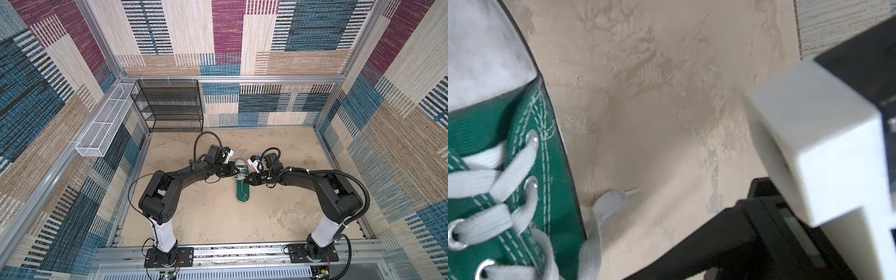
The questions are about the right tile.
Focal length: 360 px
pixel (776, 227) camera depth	16 cm
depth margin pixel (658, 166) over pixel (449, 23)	16 cm
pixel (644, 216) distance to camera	24 cm
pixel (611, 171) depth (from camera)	22 cm
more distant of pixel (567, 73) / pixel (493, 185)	pixel (567, 73)
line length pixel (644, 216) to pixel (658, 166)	4 cm
